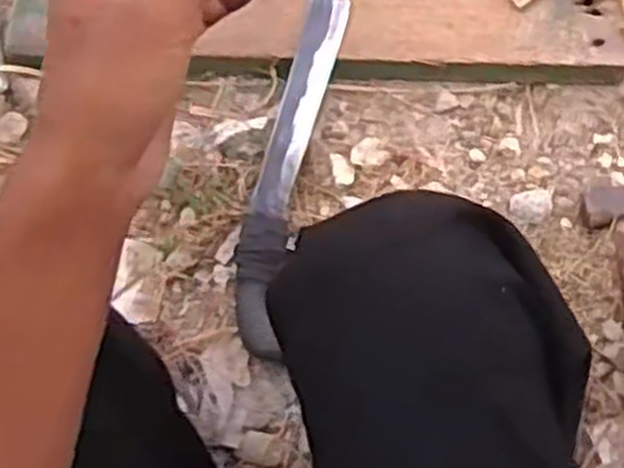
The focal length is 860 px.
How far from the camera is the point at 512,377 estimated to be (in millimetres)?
455

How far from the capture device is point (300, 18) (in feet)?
3.06

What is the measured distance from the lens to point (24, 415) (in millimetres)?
371

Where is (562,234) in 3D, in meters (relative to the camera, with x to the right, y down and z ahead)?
(0.262, 0.000, 0.869)

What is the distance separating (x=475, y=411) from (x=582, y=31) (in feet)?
1.91

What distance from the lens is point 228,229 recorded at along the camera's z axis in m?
0.92

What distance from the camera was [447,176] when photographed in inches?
35.99

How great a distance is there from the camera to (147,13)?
319 mm

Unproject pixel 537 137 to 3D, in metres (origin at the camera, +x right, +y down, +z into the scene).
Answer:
(0.254, -0.107, 0.930)

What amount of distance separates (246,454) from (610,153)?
48.8 centimetres

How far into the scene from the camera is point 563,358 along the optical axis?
460 millimetres

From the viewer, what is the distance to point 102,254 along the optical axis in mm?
362

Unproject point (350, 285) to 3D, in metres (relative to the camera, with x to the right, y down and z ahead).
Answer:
(0.023, 0.026, 0.460)

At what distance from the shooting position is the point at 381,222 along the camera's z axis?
452 millimetres
